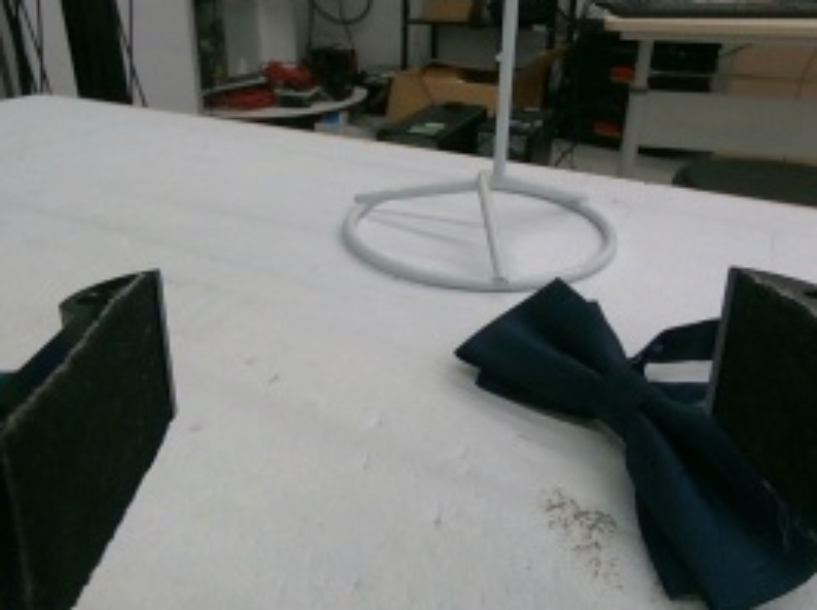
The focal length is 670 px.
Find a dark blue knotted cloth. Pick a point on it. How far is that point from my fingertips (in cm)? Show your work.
Where the fingertips would meet: at (421, 331), depth ≈ 11.2 cm
Dark blue knotted cloth: at (735, 549), depth ≈ 14.8 cm
Ahead = object depth - fingertip depth = 14.8 - 11.2 = 3.6 cm
Right of the fingertips ≈ 7.3 cm
Down from the fingertips ≈ 5.1 cm
Straight-line distance = √(ahead² + right² + down²) = √(3.6² + 7.3² + 5.1²) = 9.6 cm
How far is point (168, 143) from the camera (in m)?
0.498
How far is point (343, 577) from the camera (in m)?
0.159
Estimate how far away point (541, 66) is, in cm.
255.5
